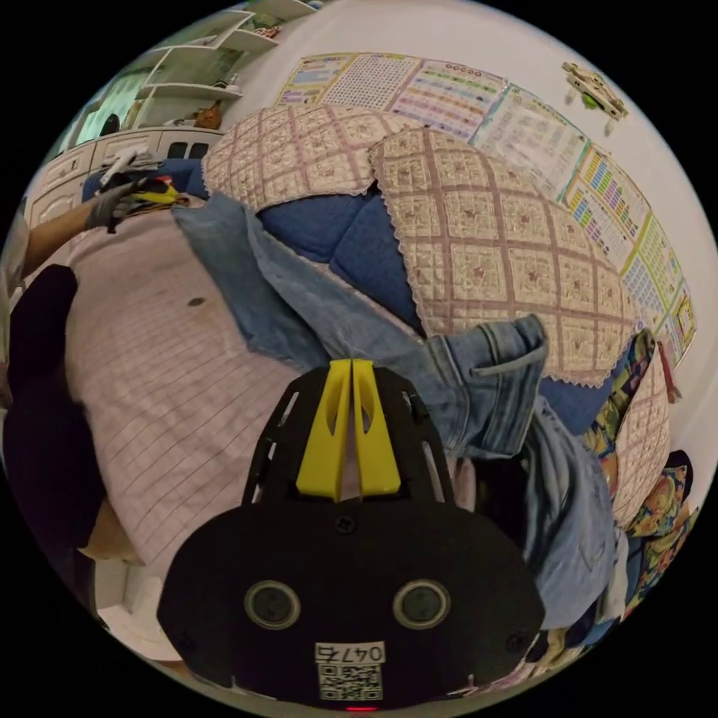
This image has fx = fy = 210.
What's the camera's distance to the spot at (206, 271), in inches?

17.7 in

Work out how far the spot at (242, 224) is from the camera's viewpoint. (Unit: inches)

25.7 in

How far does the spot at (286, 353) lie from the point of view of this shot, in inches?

15.4 in

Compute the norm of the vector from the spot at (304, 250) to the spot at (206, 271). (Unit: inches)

16.5 in

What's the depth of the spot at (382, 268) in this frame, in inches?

24.9 in

